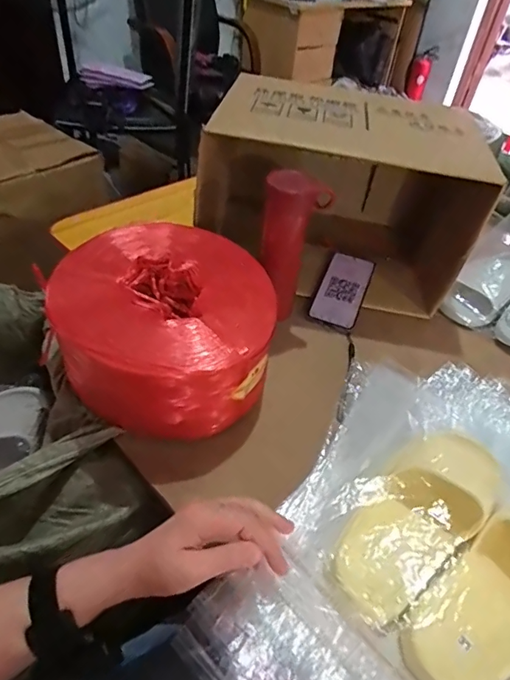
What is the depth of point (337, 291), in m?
0.77
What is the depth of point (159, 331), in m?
0.54
